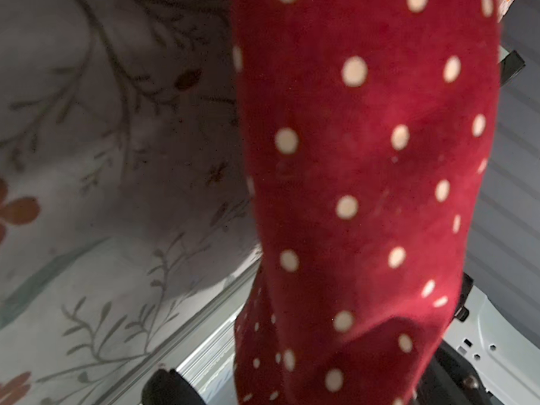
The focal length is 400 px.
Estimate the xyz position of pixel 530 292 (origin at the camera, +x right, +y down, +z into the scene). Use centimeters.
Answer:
(45.7, 15.0, 63.5)

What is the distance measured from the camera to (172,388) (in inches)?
6.92

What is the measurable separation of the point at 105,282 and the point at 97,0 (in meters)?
0.080

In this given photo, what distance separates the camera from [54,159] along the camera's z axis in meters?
0.089

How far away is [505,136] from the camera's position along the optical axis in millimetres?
572

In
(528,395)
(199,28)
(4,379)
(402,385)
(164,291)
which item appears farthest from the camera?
(528,395)

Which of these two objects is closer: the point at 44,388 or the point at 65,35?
the point at 65,35

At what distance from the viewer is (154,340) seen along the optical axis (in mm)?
190

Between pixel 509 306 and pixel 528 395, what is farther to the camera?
pixel 509 306

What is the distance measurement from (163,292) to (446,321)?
11.6 centimetres

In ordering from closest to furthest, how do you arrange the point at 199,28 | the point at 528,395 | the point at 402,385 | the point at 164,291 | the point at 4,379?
the point at 402,385 → the point at 199,28 → the point at 4,379 → the point at 164,291 → the point at 528,395

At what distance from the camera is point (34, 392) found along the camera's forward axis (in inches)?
5.40

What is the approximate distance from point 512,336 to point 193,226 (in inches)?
15.02

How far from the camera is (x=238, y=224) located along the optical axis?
187mm

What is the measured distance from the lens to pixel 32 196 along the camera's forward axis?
0.297 feet

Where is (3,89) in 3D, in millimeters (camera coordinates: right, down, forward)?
(-40, -17, 72)

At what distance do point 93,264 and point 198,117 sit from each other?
0.150 feet

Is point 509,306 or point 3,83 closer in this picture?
point 3,83

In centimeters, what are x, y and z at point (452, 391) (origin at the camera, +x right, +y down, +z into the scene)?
(7.0, 6.8, 14.7)

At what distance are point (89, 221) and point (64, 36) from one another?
0.151 feet

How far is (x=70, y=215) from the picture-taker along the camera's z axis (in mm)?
102

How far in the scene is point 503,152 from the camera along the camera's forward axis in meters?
0.581

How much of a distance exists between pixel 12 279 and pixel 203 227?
0.220 feet
